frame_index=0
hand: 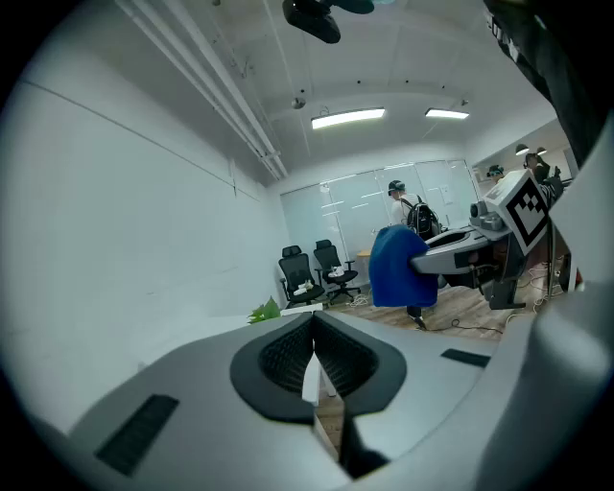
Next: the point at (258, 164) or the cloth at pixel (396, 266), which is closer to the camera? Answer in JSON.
{"value": "cloth at pixel (396, 266)"}
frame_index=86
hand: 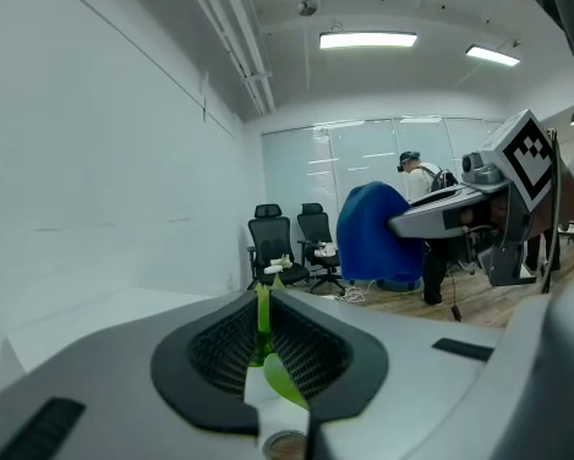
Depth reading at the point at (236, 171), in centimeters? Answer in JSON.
{"value_cm": 216}
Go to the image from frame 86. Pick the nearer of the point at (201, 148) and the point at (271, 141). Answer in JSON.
{"value": "point at (201, 148)"}
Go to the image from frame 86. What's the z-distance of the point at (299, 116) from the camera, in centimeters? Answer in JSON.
{"value_cm": 243}
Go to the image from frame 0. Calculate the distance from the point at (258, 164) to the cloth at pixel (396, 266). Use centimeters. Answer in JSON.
{"value_cm": 323}
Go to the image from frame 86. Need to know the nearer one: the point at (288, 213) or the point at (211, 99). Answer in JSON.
{"value": "point at (211, 99)"}
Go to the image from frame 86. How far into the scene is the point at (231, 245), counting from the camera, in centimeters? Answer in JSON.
{"value_cm": 193}
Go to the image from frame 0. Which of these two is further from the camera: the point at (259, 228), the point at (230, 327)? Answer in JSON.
{"value": "point at (259, 228)"}
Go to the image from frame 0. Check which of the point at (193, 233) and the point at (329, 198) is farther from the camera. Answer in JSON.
{"value": "point at (329, 198)"}
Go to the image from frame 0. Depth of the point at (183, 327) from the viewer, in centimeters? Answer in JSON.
{"value_cm": 71}
